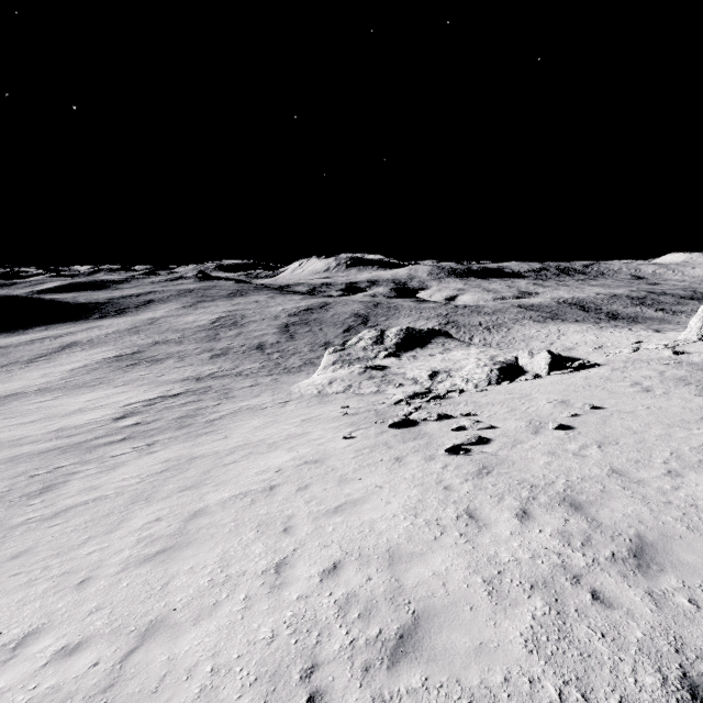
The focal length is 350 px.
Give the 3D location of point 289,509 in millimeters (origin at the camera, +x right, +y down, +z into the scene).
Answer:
(-1624, 4124, 9195)

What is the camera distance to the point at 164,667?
15.8ft

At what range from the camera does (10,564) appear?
8289mm

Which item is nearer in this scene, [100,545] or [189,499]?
[100,545]

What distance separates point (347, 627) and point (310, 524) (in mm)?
3320

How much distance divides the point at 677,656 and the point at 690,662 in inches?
4.4

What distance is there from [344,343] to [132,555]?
5650cm

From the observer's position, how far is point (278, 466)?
12.8 metres

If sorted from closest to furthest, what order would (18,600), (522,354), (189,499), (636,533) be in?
(636,533), (18,600), (189,499), (522,354)

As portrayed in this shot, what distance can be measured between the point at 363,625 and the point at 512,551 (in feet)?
9.79

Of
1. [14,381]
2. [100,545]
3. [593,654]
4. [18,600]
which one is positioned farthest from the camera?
[14,381]

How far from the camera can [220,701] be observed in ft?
13.8

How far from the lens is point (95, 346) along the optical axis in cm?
6875

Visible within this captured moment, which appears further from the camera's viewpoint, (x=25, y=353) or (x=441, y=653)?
(x=25, y=353)

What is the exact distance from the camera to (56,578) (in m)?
7.45

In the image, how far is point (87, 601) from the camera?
6.54 m

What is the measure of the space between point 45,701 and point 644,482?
11365mm

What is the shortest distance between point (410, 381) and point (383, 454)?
732 inches

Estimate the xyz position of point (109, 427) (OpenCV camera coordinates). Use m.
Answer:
(-16.04, 5.06, 23.28)

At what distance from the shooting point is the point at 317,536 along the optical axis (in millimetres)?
7645

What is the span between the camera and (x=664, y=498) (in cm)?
738

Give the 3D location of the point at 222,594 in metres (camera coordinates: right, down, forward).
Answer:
(-2.26, 4.27, 6.16)

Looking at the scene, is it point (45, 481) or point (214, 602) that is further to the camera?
point (45, 481)
